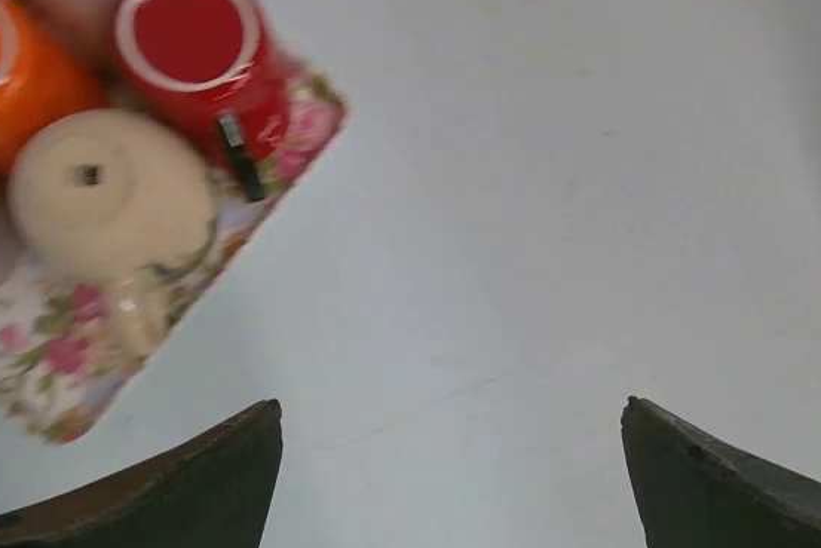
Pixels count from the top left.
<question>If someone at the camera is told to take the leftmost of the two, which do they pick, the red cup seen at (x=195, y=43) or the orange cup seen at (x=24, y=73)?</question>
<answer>the orange cup</answer>
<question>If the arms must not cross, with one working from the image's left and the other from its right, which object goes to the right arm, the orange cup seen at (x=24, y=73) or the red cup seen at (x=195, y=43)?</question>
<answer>the red cup</answer>
